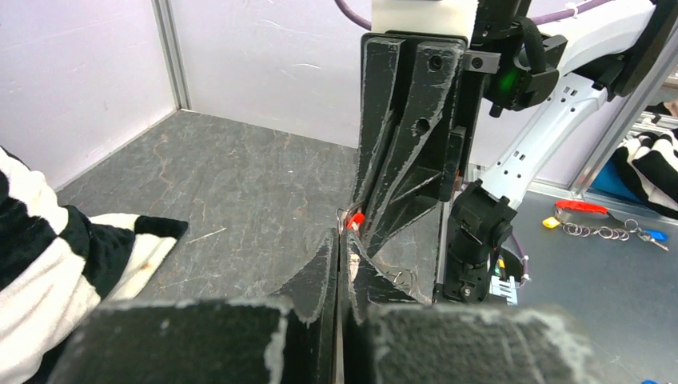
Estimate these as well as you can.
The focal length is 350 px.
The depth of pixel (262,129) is 34.4 inches.
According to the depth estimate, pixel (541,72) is 10.7 inches from the camera.
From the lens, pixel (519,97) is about 11.0 inches away.
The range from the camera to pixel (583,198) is 30.3 inches.
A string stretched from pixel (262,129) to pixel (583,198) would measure 30.3 inches.
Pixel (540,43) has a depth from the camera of 10.3 inches.
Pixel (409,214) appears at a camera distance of 8.4 inches.
